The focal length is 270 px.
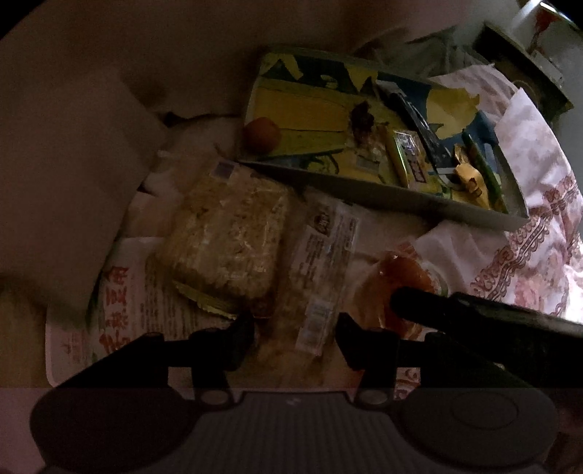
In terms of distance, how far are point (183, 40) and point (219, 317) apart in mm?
299

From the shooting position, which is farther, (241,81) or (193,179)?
(241,81)

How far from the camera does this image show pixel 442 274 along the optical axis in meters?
0.222

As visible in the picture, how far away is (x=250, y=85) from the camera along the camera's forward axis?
10.74 inches

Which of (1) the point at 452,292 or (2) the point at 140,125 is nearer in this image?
(2) the point at 140,125

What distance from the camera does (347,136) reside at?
10.76 inches

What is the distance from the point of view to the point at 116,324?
12.7 centimetres

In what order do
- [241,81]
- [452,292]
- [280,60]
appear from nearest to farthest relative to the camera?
[452,292] < [241,81] < [280,60]

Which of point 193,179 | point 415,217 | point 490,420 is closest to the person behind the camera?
point 490,420

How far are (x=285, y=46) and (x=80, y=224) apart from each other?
34.7cm

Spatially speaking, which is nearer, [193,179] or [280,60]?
[193,179]

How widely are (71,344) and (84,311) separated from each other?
24mm

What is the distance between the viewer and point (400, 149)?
26.6 centimetres

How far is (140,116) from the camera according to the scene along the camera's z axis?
0.570ft

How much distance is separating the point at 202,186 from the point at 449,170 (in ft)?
0.954

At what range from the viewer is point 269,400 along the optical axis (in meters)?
0.059

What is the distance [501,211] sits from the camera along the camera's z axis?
266 mm

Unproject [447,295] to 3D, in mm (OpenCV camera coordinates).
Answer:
(141, 38, 217)

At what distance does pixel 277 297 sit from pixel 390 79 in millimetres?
380

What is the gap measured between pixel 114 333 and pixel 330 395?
5.11 inches

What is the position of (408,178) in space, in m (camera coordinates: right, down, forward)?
(0.118, -0.077, 0.252)

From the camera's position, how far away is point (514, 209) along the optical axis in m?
0.269

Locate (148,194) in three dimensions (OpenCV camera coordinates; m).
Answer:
(-0.105, -0.042, 0.172)
